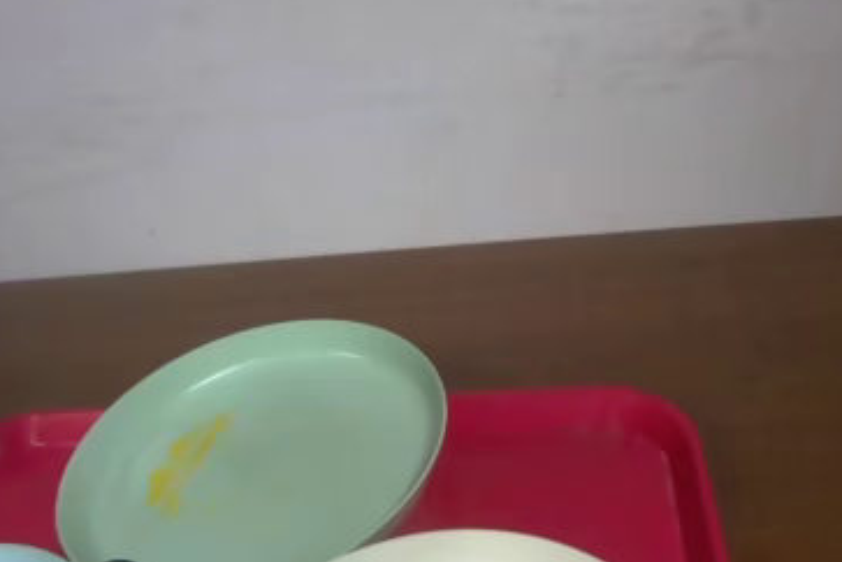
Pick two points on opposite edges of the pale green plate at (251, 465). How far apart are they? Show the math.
Real span ≈ 18.7 cm
Edge pixels: (70, 555), (433, 367)
Span in pixels = √((433 - 70)² + (555 - 367)²) = 409 px
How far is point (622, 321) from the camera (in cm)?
49.1
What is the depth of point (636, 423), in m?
0.385
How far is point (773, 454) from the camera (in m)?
0.365
